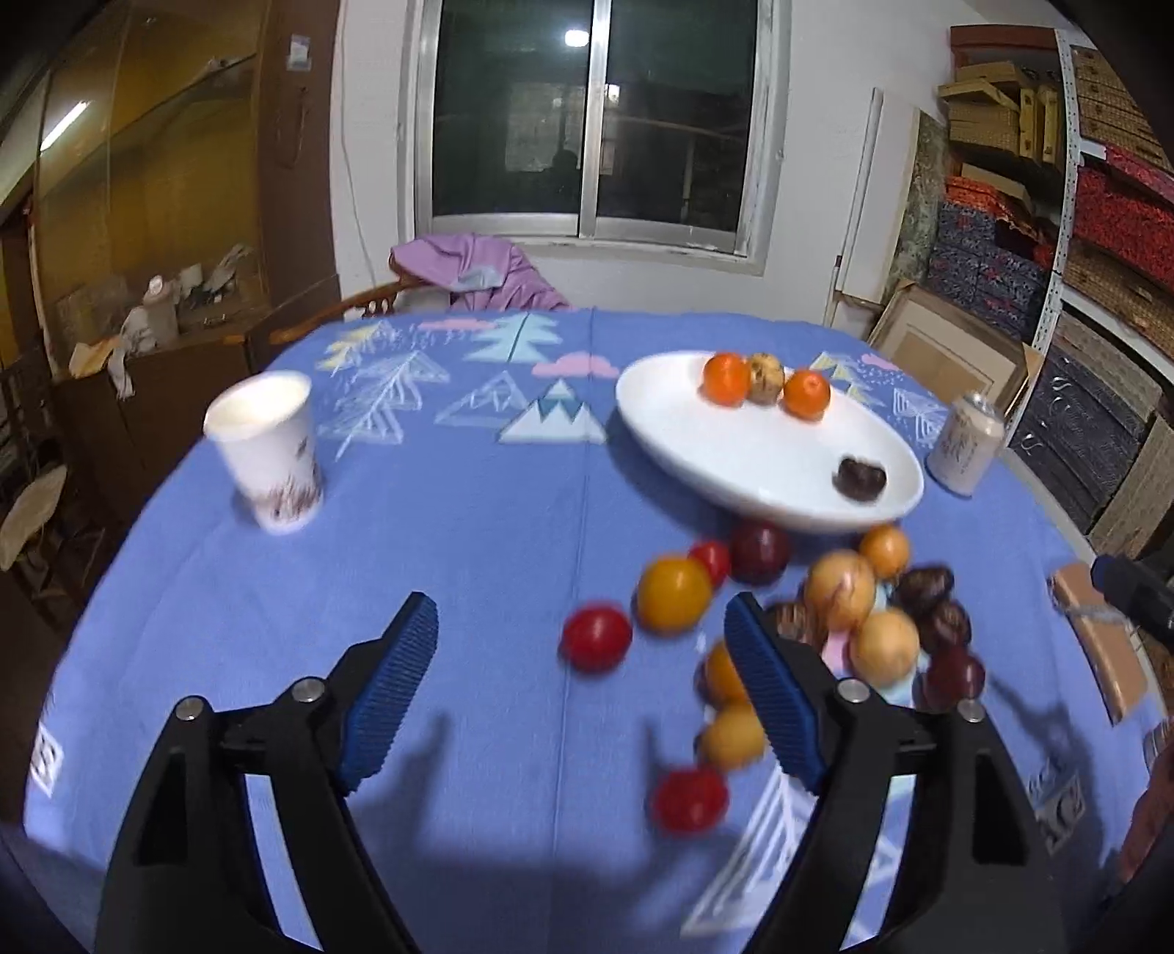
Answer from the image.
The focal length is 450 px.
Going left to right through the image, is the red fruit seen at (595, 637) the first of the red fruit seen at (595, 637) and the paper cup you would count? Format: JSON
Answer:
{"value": "no"}
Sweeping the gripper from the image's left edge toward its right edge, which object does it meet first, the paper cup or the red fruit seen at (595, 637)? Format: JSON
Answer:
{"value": "the paper cup"}
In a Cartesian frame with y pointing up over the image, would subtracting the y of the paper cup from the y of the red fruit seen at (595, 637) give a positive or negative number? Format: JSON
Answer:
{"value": "negative"}
